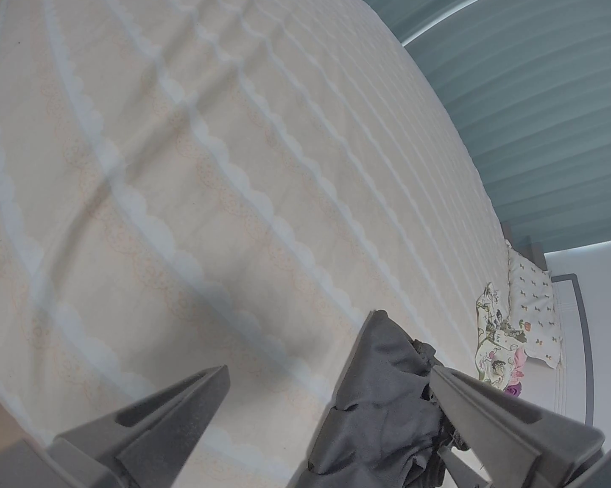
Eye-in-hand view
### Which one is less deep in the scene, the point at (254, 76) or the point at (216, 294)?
Pretty sure it's the point at (216, 294).

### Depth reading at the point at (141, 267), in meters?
That's 0.120 metres.

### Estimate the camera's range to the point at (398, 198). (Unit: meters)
Approximately 0.315 metres.

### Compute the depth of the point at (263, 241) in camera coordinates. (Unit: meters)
It's roughly 0.175 metres from the lens.

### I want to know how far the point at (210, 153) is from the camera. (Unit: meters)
I'd estimate 0.165 metres.

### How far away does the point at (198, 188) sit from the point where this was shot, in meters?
I'd say 0.154 metres.

